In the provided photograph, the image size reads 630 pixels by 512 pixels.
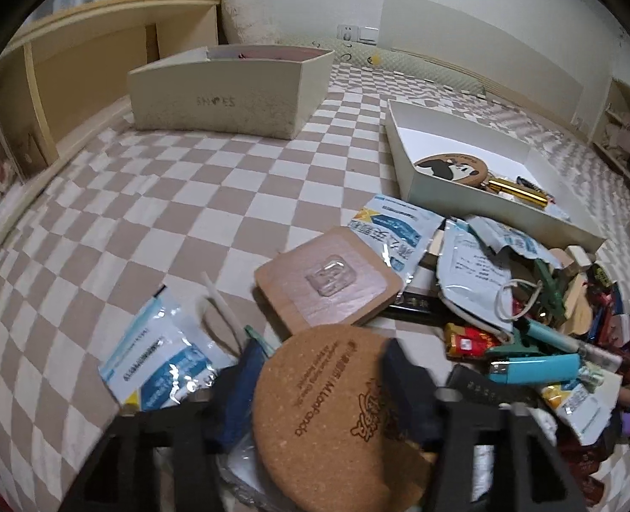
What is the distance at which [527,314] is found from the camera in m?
0.147

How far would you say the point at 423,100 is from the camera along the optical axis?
0.535 metres

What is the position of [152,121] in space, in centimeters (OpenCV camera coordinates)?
(-27.3, -23.4, 33.7)

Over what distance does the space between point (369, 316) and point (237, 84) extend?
32.9 centimetres

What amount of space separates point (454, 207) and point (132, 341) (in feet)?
0.859

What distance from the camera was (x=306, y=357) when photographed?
10.0 cm

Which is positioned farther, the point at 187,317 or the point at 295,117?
the point at 295,117

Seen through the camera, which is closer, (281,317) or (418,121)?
(281,317)

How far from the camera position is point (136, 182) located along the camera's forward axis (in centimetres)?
23.5

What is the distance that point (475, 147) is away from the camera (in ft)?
1.294

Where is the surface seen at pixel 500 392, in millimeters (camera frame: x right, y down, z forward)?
(115, 81, 114)

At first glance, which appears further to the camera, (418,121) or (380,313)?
(418,121)

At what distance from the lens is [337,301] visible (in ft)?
0.474

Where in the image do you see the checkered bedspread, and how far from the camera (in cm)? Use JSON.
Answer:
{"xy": [175, 208], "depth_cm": 20.9}

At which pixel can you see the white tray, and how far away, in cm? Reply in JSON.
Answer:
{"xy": [417, 178], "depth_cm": 20.6}

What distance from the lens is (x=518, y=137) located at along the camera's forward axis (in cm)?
52.1

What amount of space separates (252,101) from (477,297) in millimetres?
342

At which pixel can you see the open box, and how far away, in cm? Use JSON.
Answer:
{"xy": [460, 191], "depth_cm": 20.1}

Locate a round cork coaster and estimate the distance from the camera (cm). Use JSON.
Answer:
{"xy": [336, 429], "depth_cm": 7.9}

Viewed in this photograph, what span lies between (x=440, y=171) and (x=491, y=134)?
262mm

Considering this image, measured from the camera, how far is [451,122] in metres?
0.378
